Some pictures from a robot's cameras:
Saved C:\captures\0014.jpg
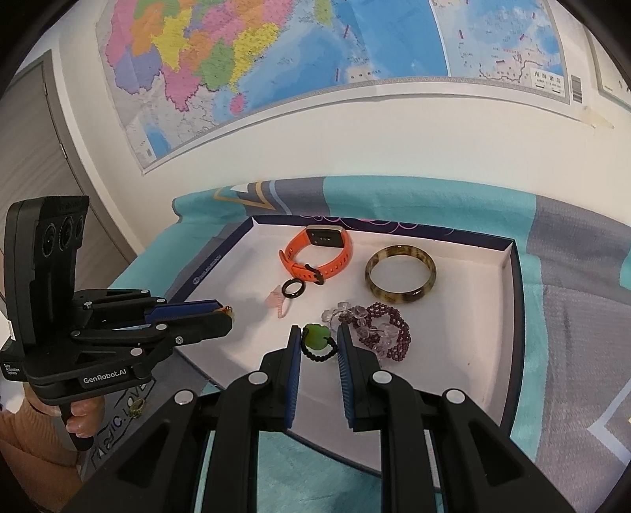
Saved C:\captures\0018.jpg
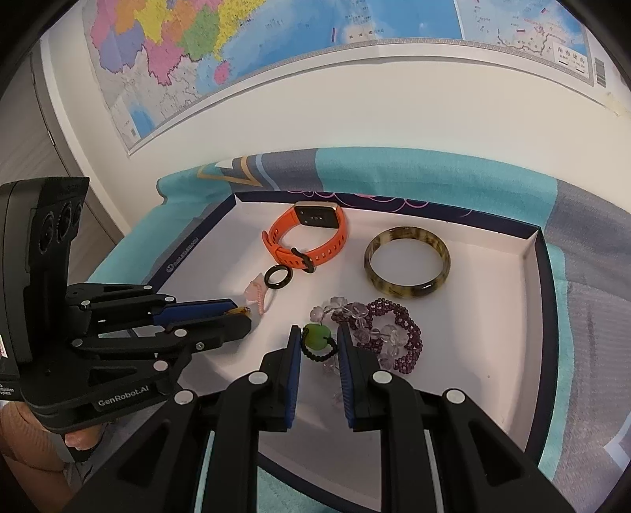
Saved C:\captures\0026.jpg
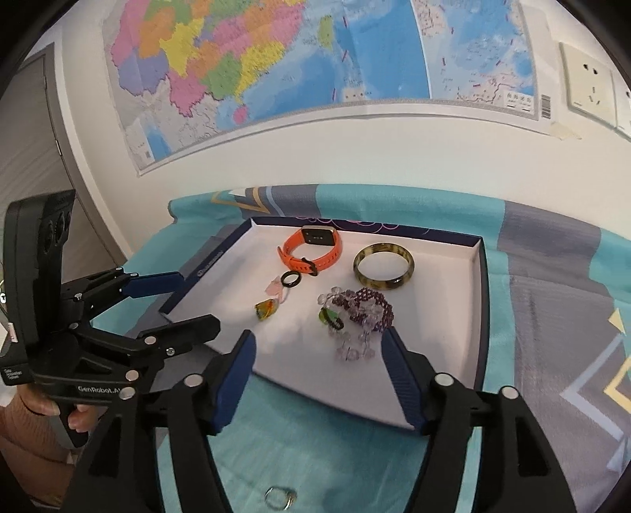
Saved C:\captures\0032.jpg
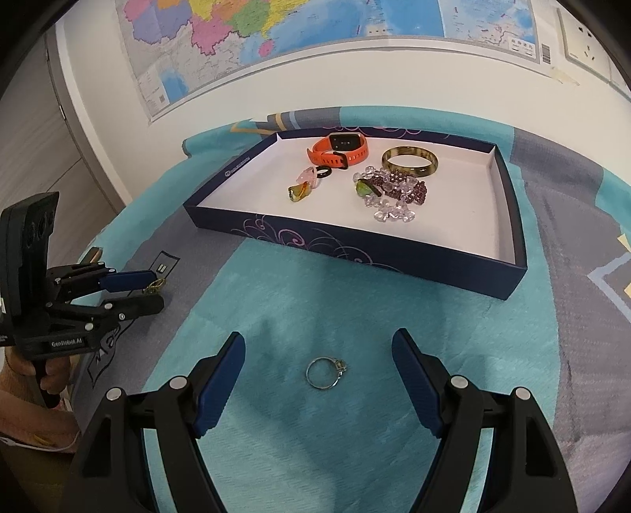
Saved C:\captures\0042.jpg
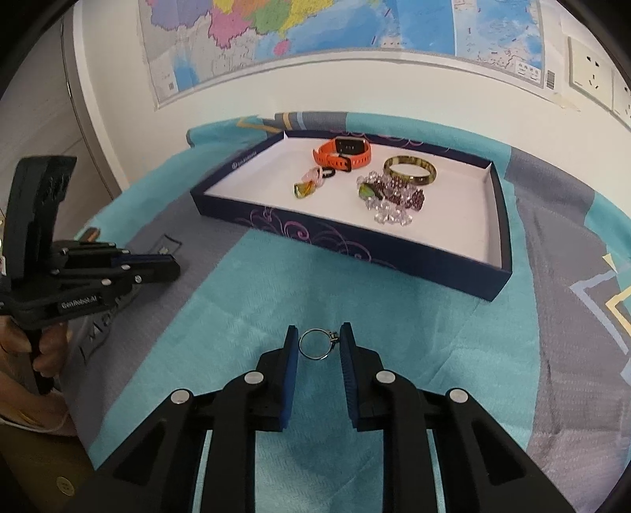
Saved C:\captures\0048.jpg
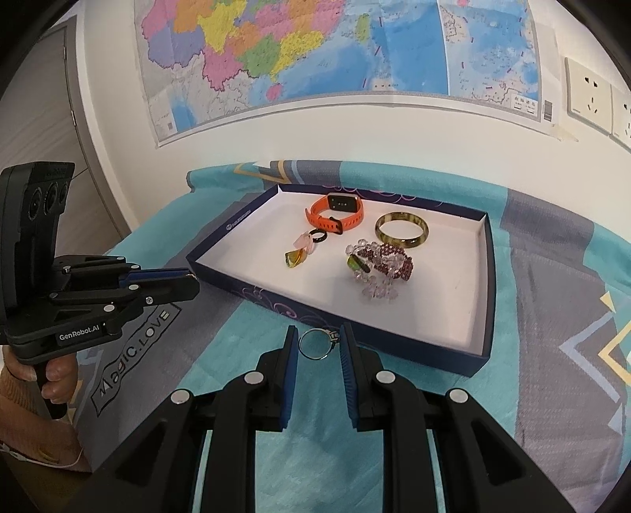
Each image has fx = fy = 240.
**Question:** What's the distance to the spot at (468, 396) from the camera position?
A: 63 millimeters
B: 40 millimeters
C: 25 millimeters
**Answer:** A

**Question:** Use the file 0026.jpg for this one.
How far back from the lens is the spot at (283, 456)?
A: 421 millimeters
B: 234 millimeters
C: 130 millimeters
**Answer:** C

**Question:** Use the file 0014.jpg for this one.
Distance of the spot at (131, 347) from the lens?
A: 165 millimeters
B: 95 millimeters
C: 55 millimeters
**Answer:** B

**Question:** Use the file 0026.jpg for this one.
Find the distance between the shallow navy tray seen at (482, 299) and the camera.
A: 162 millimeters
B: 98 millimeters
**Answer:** A

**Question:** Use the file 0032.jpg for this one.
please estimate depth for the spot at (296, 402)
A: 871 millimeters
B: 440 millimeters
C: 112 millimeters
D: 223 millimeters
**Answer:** C

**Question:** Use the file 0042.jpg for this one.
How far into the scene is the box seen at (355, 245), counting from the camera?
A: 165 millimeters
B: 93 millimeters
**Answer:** A

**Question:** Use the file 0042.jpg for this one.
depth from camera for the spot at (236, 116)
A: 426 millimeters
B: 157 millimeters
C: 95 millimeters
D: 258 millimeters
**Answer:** A

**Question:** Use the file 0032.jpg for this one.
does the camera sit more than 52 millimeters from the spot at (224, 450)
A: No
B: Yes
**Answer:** B

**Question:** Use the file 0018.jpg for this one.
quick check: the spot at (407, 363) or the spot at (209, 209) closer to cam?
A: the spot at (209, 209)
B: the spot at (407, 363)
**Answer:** B

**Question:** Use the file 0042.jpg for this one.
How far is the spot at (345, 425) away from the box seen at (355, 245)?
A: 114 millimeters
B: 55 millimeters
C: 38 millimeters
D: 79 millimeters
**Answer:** A

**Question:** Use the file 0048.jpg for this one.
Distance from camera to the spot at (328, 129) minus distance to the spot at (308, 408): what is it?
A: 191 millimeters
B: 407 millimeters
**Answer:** A

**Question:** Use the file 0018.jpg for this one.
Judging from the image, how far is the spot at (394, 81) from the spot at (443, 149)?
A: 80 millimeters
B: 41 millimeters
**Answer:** A

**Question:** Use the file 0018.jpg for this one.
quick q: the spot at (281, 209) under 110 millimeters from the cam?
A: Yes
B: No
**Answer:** B

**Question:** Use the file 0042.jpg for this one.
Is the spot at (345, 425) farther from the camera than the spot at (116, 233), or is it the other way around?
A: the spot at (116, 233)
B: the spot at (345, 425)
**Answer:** A

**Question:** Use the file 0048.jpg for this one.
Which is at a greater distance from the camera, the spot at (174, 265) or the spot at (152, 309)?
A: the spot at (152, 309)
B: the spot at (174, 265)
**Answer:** B

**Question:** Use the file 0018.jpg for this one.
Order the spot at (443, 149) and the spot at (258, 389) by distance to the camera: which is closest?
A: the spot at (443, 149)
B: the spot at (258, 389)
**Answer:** B

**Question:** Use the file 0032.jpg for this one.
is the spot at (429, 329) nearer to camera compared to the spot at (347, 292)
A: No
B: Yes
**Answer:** B

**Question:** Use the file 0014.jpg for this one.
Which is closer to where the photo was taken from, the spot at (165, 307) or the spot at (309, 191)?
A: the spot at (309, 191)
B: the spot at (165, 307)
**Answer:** B

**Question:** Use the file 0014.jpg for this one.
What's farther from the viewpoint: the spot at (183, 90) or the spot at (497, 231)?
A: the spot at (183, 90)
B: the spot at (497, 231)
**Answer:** A

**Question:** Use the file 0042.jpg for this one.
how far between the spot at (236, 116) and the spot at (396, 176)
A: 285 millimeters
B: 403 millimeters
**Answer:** B

